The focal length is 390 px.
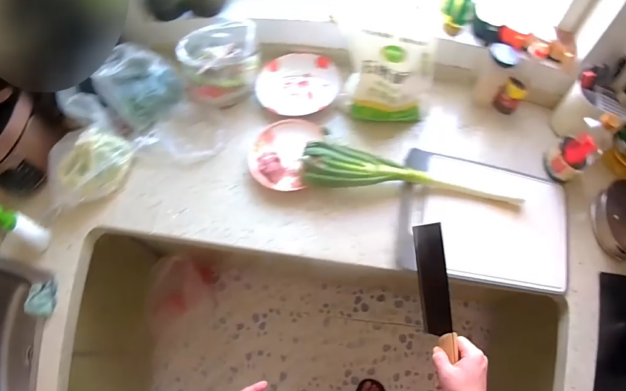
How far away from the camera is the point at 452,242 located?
0.800 meters

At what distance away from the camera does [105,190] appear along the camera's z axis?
0.868m

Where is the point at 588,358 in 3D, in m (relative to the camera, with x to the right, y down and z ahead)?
(0.652, 0.365, 0.678)

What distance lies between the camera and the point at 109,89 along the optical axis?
890 millimetres

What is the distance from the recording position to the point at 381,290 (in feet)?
5.016

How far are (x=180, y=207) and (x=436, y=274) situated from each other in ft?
1.959

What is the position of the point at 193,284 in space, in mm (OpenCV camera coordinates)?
(-464, 337, 1416)

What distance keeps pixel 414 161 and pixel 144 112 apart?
69.2 cm

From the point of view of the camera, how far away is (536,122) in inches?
36.14

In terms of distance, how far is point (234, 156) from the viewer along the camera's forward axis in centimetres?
90.8

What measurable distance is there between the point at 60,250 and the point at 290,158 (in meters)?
0.633

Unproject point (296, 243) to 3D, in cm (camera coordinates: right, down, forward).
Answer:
(-3.5, 10.2, 82.4)

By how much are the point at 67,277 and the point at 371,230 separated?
0.750 meters

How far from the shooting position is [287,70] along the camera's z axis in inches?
39.06

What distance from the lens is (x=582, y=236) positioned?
79.6 centimetres

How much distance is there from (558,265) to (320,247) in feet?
1.864

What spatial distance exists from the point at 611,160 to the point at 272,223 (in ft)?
3.465

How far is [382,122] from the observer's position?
88.8cm
